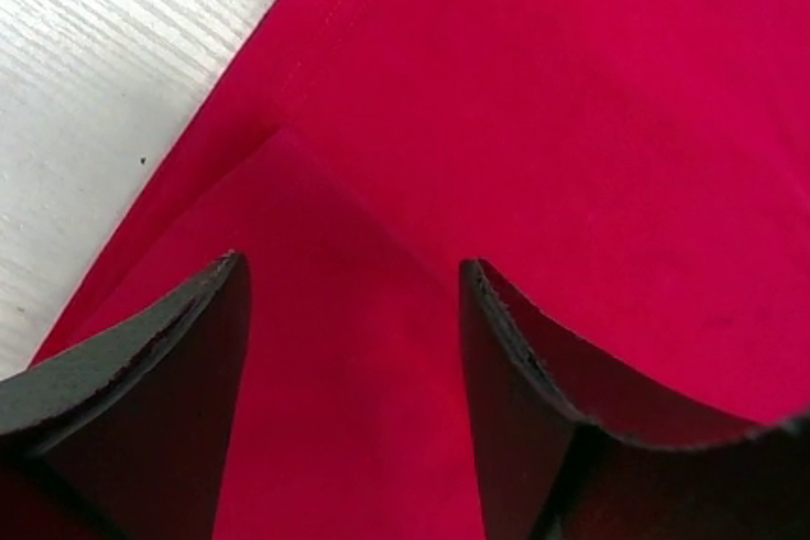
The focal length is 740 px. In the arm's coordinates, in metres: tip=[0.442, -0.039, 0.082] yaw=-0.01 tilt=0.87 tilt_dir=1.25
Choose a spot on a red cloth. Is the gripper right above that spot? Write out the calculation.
Red cloth: pixel (330, 216)
Going straight down, the gripper lands at: (288, 231)
Gap right in the picture ≈ 0.013 m
Gap up in the picture ≈ 0.004 m
Picture right, in the arm's axes = (cos(yaw), sin(yaw)) = (cos(-0.01), sin(-0.01)) = (1.000, -0.010)
Picture up, in the arm's axes = (-sin(yaw), cos(yaw)) = (0.010, 1.000)
Move = gap right * picture right + gap up * picture up = 0.013 * (1.000, -0.010) + 0.004 * (0.010, 1.000) = (0.013, 0.004) m
Goal = tip + move = (0.442, -0.039) + (0.013, 0.004) = (0.455, -0.035) m
Distance to move = sqrt(0.013^2 + 0.004^2) = 0.014 m
Lined up (within 0.02 m)? 0.014 < 0.02, so yes
